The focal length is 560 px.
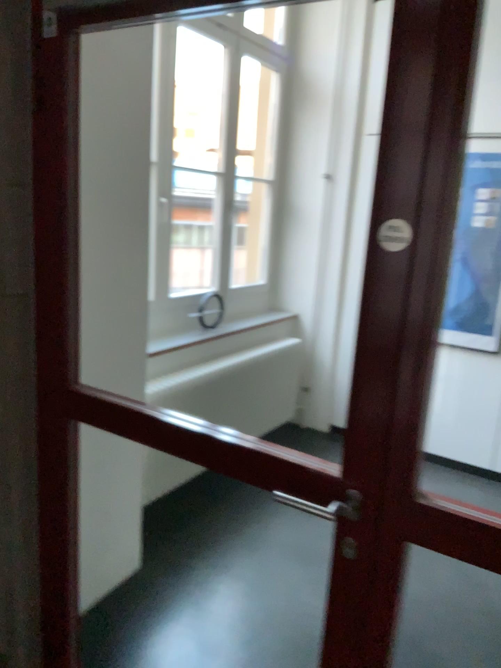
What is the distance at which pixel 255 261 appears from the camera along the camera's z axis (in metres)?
4.10

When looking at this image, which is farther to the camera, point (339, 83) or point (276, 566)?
point (339, 83)

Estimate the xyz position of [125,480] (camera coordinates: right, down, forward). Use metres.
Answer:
(-0.53, 0.65, 2.39)

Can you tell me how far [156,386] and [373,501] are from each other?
1.81 m

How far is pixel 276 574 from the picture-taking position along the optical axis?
2566mm

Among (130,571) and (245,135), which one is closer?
(130,571)

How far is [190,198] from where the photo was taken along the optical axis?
4555mm

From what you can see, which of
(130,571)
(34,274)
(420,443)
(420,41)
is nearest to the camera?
(420,41)

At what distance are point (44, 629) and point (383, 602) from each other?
1.25 metres

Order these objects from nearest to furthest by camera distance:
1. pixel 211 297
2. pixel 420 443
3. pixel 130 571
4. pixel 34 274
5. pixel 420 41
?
pixel 420 41, pixel 420 443, pixel 34 274, pixel 130 571, pixel 211 297

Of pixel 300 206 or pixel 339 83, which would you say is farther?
pixel 300 206

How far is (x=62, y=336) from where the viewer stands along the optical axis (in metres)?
1.60

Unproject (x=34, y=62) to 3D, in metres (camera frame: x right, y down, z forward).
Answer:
(-0.57, -0.69, 1.48)

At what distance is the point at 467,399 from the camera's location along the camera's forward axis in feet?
12.1

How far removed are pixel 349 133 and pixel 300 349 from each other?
156 centimetres

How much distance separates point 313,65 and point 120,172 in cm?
239

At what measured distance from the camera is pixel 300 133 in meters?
3.99

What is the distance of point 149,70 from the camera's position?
2.06m

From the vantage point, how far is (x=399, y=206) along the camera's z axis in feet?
3.40

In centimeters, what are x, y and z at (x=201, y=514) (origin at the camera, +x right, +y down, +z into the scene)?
(-26, 100, 298)

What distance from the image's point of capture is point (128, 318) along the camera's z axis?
7.21 feet

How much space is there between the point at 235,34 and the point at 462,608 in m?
3.38

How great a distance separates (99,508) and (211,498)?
0.98 meters
